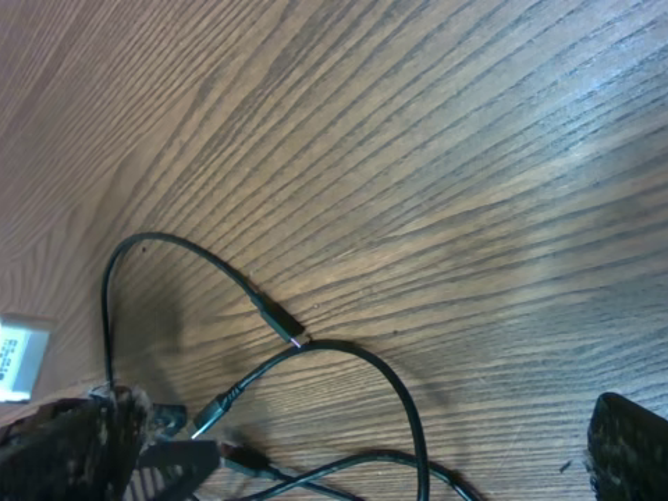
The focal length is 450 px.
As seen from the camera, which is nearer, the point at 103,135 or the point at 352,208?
the point at 352,208

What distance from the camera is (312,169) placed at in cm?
22.5

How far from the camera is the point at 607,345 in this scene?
0.165m

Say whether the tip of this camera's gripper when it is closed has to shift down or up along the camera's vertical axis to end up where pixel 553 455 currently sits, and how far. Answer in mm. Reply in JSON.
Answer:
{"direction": "down", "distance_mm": 55}

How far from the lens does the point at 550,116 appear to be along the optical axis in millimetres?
158

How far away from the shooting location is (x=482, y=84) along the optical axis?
169mm

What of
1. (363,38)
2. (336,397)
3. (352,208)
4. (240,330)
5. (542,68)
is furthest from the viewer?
(240,330)

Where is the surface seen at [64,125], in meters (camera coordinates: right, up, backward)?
(-0.192, 0.090, -0.339)

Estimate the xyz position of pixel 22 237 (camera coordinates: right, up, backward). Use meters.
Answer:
(-0.271, 0.012, -0.417)

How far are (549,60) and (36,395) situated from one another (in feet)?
1.802

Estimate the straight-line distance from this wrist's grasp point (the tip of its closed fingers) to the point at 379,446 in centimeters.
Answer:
16.4

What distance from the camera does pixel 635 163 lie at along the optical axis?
0.481 feet

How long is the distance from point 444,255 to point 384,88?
0.077 m

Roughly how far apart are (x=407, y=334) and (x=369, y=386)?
0.041 m

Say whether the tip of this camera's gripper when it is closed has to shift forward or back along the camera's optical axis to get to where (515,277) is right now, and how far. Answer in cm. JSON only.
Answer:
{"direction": "forward", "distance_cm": 8.5}

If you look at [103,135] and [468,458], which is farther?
[103,135]

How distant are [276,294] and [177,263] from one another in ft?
0.274

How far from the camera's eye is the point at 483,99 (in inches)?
6.72

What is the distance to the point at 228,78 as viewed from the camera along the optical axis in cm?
24.1

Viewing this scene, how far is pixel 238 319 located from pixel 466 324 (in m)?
0.145

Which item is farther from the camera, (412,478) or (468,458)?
(412,478)

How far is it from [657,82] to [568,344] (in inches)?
3.94

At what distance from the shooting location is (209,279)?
0.288 metres

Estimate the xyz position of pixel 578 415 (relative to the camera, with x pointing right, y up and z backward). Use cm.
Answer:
(10.1, -6.8, -17.7)

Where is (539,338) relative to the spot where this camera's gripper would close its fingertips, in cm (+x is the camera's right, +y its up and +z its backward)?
(7.7, -0.2, -8.5)

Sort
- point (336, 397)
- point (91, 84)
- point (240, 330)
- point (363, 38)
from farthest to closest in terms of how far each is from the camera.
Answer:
1. point (91, 84)
2. point (240, 330)
3. point (336, 397)
4. point (363, 38)

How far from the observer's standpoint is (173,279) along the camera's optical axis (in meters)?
0.309
